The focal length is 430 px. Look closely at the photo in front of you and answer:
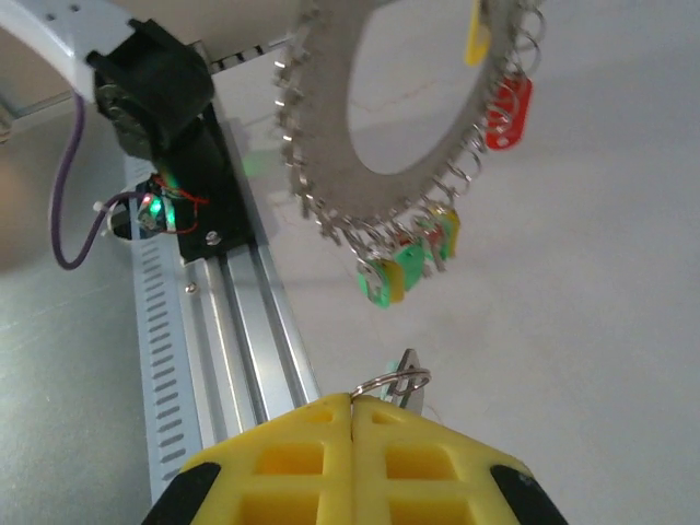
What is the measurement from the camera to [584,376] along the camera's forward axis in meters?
0.273

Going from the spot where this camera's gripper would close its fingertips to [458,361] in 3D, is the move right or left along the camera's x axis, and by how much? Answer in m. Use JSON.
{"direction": "right", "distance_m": 0.075}

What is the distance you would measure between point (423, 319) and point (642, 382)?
14.1 cm

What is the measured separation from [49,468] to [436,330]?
0.296 metres

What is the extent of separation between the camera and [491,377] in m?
0.284

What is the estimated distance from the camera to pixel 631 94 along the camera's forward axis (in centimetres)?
40.5

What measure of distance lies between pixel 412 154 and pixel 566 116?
149 mm

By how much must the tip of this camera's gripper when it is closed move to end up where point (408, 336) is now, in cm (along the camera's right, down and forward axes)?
(4.3, 2.0, 21.8)

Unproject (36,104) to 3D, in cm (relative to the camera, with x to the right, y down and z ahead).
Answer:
(-44.5, -22.6, 60.9)

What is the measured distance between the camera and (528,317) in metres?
0.302

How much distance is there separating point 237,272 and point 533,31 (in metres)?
0.429

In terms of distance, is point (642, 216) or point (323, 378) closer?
point (323, 378)

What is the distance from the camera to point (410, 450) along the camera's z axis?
0.233 feet

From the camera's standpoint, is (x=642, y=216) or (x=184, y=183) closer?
(x=642, y=216)

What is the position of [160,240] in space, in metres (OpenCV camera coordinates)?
(-0.182, -0.022, 0.416)

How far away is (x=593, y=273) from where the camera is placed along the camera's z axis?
311mm

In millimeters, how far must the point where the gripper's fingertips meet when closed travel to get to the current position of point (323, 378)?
219

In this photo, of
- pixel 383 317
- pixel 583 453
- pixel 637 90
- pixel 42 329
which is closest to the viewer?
pixel 583 453

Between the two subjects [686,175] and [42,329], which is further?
[42,329]

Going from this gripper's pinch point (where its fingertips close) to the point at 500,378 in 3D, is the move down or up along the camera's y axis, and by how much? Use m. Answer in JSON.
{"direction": "down", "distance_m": 0.043}

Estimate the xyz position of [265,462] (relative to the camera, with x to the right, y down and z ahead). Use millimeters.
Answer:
(-13, 32, 69)

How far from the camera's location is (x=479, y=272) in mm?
329

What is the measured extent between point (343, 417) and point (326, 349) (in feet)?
0.795

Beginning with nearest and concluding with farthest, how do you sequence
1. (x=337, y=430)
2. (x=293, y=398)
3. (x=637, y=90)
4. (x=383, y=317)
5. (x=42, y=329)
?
(x=337, y=430) → (x=293, y=398) → (x=383, y=317) → (x=42, y=329) → (x=637, y=90)

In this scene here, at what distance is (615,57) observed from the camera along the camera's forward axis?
1.441 ft

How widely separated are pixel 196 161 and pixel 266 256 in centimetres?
10.8

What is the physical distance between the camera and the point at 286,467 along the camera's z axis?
0.073m
